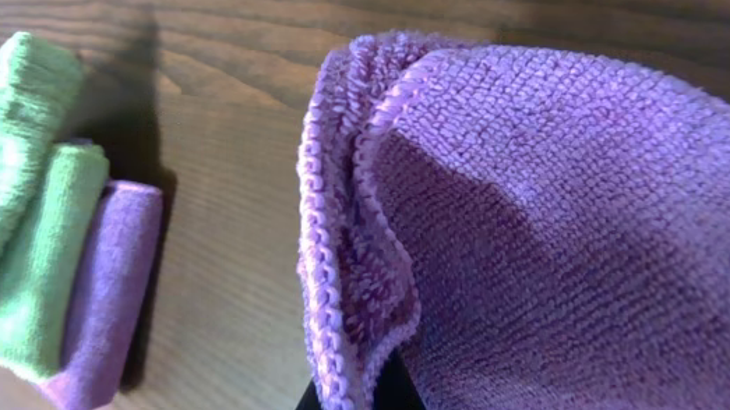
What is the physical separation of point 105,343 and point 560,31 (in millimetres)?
240

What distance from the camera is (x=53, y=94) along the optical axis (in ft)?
0.717

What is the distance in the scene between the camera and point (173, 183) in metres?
0.238

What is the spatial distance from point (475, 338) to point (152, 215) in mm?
180

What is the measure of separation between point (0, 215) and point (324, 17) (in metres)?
0.170

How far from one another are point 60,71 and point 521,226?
0.765 feet

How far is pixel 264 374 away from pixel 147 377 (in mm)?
81

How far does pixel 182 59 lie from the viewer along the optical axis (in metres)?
0.247

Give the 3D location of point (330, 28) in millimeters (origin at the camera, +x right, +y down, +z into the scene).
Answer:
(-15, -77, 199)

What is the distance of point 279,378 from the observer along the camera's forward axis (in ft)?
0.628

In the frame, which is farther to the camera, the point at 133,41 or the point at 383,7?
the point at 133,41

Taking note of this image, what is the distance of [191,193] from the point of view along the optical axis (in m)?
0.231

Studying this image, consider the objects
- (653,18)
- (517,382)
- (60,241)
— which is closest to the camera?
(517,382)

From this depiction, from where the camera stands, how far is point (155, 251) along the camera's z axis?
0.238 m

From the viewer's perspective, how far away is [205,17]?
0.241 m

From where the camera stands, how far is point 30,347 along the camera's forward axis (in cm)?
20.1

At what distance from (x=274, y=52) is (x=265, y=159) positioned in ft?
0.169

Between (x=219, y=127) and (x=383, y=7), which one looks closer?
(x=383, y=7)

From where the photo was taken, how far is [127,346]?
0.231 meters

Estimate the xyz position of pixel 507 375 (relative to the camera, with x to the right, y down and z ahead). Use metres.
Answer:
(0.037, 0.044, 0.117)

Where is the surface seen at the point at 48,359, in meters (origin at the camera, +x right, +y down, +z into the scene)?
(-0.148, 0.072, 0.206)

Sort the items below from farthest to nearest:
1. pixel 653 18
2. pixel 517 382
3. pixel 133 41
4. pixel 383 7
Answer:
pixel 133 41
pixel 383 7
pixel 653 18
pixel 517 382

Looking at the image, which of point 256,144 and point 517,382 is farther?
point 256,144
